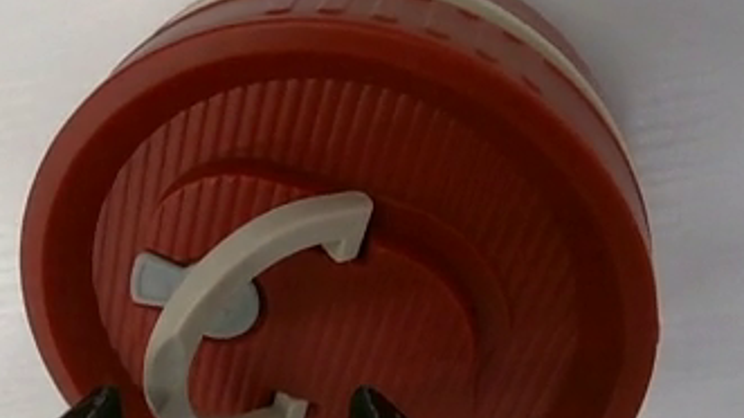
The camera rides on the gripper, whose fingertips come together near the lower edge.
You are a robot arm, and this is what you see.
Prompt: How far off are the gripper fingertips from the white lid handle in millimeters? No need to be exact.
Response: 35 millimeters

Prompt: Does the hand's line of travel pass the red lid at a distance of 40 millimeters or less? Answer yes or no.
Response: no

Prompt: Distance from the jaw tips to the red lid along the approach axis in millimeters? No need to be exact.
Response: 29 millimeters

